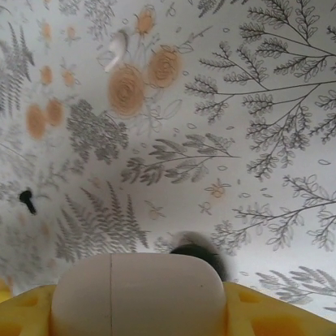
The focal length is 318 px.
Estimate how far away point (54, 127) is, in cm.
34.1
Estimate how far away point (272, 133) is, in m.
0.189
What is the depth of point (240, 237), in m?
0.215
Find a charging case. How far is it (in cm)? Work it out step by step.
Position in the image: (138, 304)
Opposite edges: (52, 314), (223, 314)
Span in the image = 223 − 52 = 171 px
True span ≈ 4.0 cm
Distance = focal length × true span / span in the image = 318 × 4.0 / 171 = 7.4 cm
